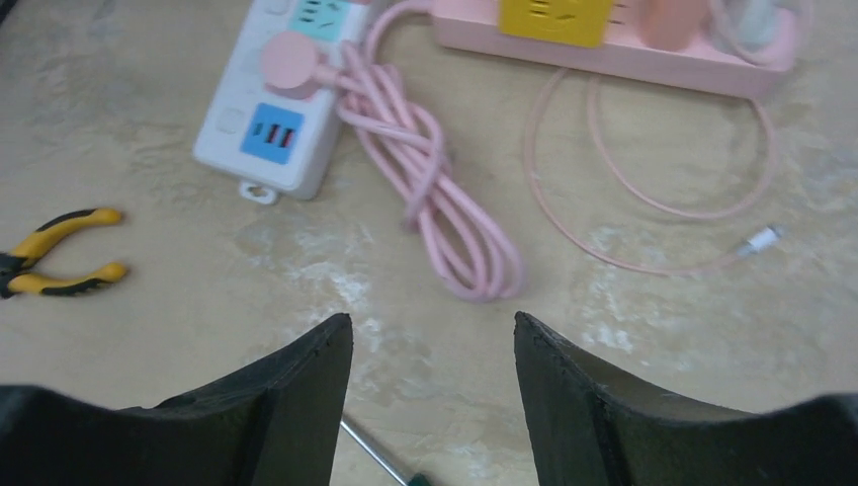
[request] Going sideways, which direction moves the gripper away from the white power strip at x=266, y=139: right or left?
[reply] right
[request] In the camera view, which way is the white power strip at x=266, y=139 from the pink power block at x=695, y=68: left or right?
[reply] left
